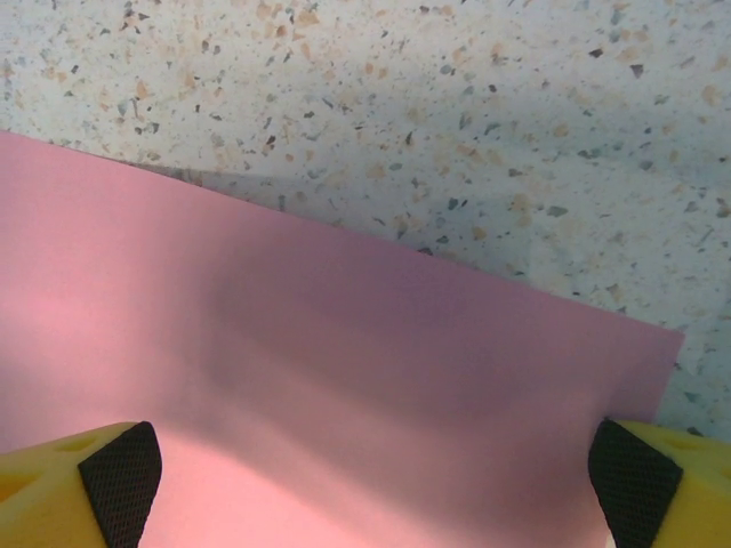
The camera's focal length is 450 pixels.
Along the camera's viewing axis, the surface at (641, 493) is 0.077 metres out.
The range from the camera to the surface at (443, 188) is 0.096 metres.
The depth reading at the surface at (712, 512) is 0.062 metres.
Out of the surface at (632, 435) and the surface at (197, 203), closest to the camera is the surface at (632, 435).
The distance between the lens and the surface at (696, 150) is 0.086 metres.
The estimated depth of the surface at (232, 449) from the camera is 0.110 metres.
